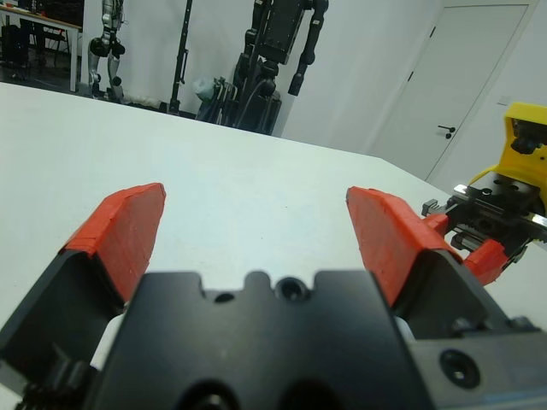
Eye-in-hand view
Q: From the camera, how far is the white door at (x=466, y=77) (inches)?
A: 114.5
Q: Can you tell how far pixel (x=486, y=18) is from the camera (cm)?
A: 272.0
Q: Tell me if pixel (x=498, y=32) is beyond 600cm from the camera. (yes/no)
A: No
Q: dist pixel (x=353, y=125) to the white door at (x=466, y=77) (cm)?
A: 135.4
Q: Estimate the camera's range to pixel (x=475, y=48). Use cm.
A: 282.3
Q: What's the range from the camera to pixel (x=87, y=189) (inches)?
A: 10.2
